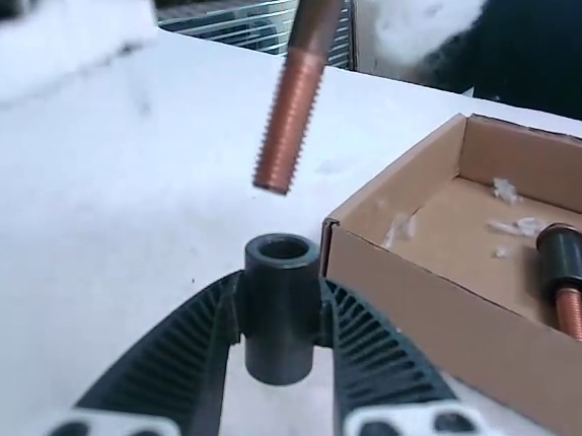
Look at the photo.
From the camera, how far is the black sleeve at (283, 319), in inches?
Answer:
4.7
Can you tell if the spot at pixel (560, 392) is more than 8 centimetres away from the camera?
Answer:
Yes
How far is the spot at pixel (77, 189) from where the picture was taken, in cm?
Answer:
30.4
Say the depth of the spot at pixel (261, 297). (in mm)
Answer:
119
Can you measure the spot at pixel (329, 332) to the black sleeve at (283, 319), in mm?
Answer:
12
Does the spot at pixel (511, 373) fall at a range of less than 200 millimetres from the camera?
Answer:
Yes
